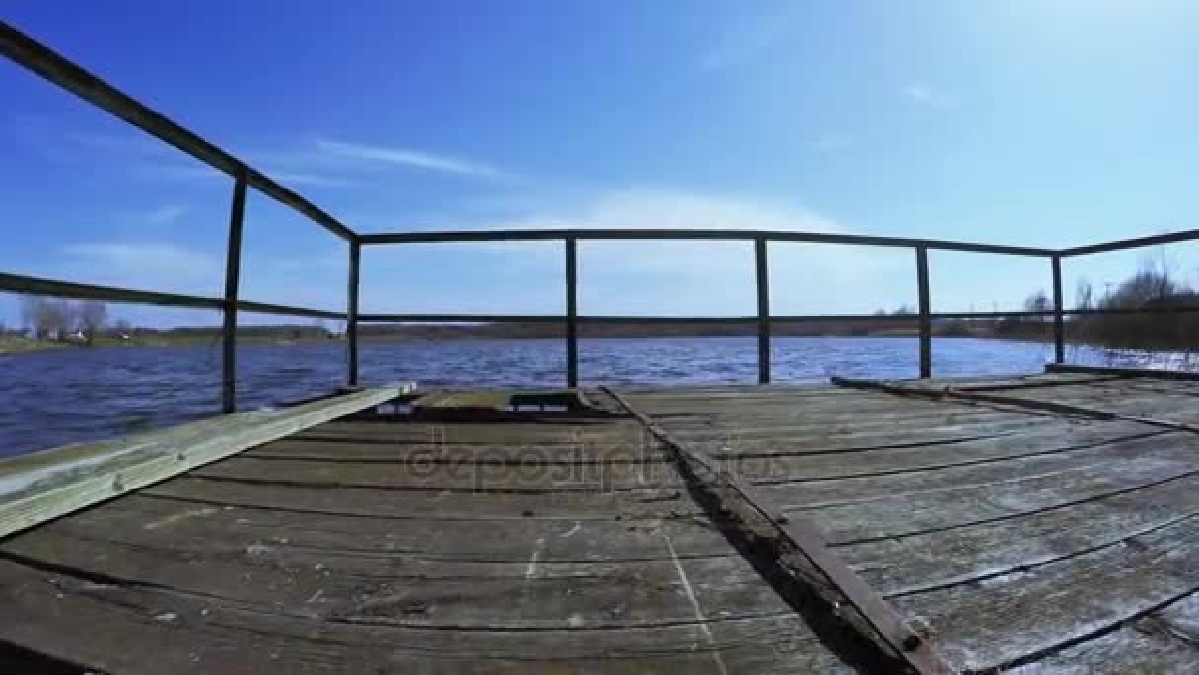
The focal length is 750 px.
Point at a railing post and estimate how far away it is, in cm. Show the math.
Pixel: (231, 295)
Edge pixels: (225, 411), (241, 170)
Span in pixels = sqrt((241 - 225)**2 + (411 - 170)**2) = 242 px
Physical span ~ 103.4 cm
Distance from the camera = focal length * physical span / span in pixels = 750 * 103.4 / 242 = 320.5 cm
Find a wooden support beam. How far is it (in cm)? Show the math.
Pixel: (691, 233)
Edge pixels: (365, 239), (1052, 251)
Span in pixels = sqrt((1052 - 365)**2 + (251 - 239)**2) = 687 px
Physical span ~ 449.3 cm
Distance from the camera = focal length * physical span / span in pixels = 750 * 449.3 / 687 = 490.5 cm
